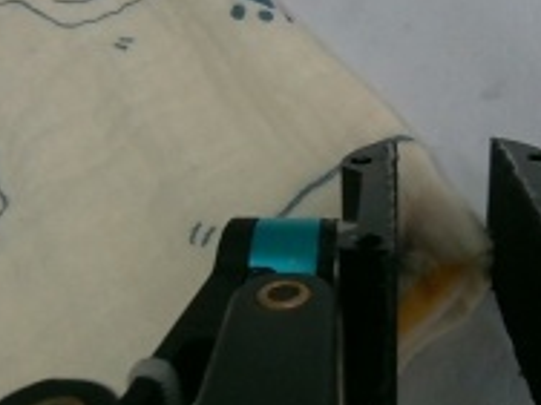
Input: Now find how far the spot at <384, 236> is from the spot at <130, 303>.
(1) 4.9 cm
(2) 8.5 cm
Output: (1) 4.9 cm
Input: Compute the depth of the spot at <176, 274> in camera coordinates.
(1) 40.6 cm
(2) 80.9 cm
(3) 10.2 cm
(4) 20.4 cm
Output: (3) 10.2 cm
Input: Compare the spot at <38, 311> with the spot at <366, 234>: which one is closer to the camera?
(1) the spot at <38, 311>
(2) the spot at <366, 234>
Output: (2) the spot at <366, 234>
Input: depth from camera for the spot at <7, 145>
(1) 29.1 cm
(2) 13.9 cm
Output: (2) 13.9 cm
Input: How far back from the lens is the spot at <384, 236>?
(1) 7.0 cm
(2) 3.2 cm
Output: (1) 7.0 cm
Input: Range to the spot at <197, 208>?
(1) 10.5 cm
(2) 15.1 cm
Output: (1) 10.5 cm
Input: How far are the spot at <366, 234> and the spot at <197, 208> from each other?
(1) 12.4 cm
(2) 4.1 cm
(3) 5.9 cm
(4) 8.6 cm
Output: (2) 4.1 cm
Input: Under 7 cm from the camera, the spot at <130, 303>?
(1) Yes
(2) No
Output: (2) No
